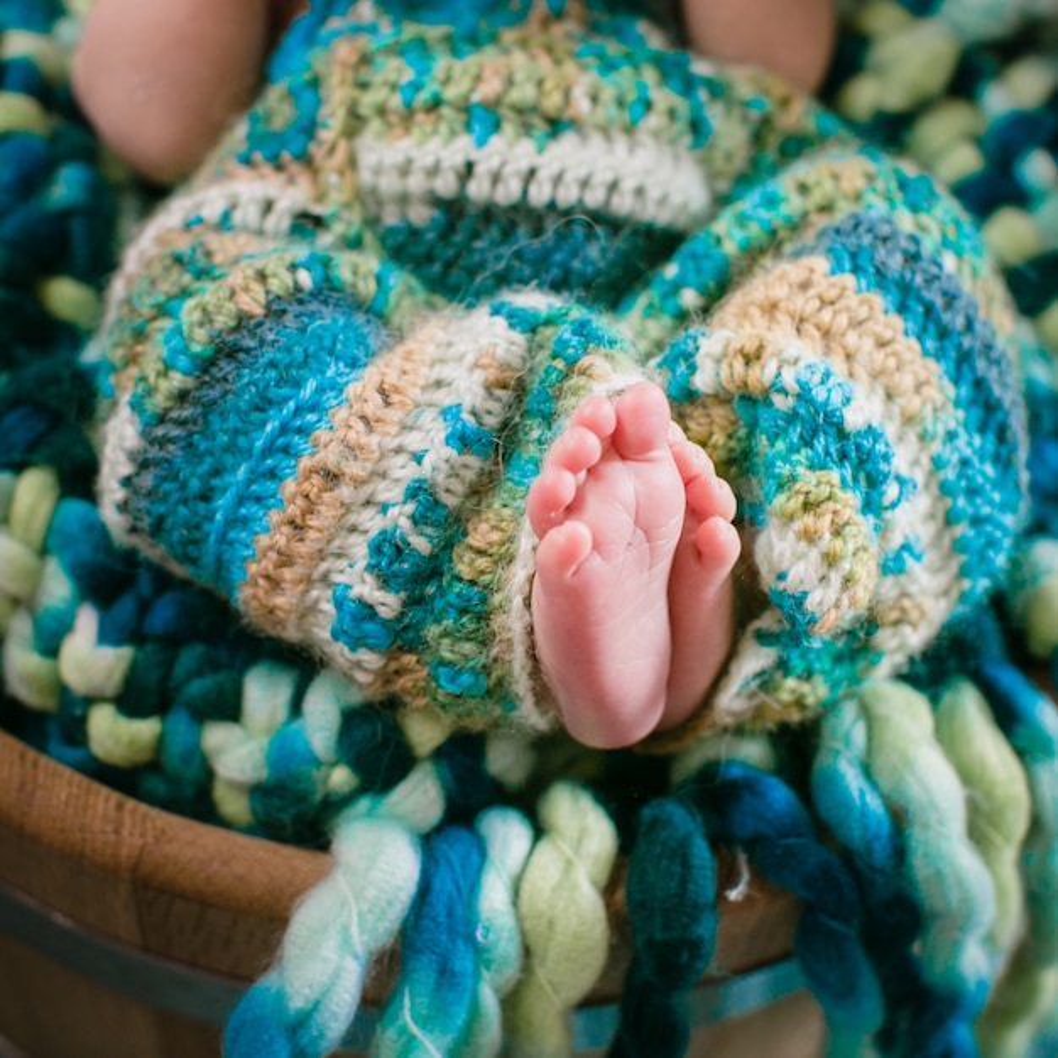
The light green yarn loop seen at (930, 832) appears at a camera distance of 38.6 cm.
